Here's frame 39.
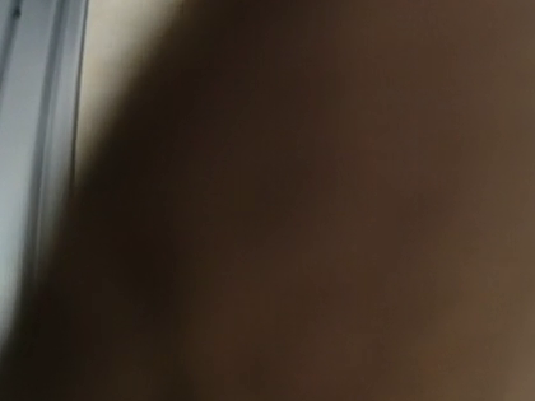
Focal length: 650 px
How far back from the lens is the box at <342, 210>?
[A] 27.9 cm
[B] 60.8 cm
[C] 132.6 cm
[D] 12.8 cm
A
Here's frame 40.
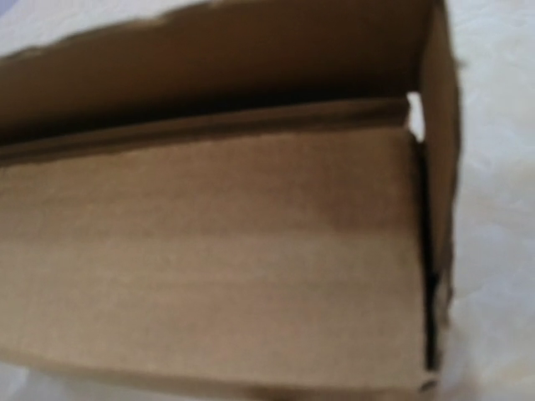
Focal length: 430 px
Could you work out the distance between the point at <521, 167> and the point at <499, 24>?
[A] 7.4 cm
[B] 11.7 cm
B
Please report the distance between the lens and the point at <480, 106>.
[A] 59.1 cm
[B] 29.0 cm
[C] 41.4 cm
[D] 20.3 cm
D
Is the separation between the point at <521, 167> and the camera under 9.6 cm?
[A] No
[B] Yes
A
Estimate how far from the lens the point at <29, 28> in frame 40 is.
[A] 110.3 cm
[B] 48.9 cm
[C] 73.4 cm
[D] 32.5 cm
B
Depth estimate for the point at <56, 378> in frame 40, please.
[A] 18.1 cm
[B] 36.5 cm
A
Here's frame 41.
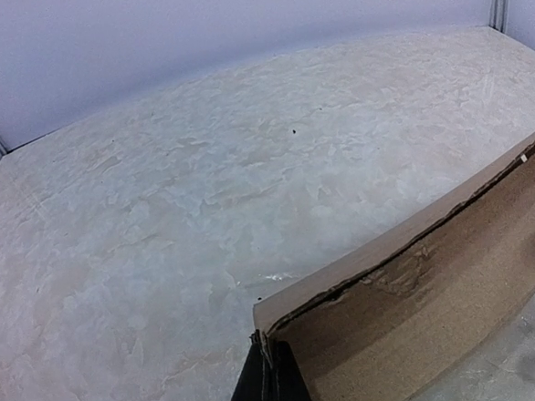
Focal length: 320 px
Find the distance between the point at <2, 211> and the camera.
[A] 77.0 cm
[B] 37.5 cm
B
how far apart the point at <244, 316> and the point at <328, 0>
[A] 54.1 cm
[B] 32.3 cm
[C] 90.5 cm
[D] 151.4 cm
A
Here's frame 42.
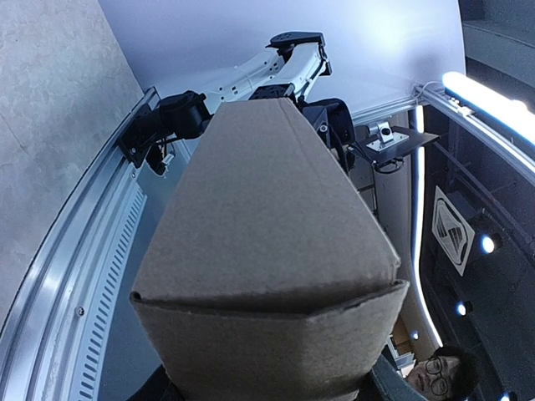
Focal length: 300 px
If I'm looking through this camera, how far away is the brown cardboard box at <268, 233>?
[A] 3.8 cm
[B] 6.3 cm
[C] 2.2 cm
B
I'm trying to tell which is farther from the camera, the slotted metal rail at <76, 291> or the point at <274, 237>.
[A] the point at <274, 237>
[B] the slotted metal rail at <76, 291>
B
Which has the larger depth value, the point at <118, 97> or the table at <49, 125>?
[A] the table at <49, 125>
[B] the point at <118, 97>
B
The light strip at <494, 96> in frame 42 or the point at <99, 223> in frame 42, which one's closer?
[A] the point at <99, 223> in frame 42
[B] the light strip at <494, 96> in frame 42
A
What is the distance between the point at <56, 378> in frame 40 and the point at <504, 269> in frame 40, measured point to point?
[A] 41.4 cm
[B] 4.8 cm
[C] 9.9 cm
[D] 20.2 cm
D
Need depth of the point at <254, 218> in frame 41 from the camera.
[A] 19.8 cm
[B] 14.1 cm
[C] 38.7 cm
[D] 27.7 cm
D
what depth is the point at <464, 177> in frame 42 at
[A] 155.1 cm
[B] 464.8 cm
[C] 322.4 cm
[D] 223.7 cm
C
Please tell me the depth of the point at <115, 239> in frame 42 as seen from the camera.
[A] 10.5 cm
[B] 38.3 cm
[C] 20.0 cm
B
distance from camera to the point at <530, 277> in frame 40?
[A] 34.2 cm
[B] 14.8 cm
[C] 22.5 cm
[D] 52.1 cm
B
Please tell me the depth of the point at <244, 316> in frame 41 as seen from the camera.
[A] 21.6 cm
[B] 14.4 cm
A
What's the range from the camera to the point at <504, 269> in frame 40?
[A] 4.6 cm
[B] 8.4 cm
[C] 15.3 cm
C
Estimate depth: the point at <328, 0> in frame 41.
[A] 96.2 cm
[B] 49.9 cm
B
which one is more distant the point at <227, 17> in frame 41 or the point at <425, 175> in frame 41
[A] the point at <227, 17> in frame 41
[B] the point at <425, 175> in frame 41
A
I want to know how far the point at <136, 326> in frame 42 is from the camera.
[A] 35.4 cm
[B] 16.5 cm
A
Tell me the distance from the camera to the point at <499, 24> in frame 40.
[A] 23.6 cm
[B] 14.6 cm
A
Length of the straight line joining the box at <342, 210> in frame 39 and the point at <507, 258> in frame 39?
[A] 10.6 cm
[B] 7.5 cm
B
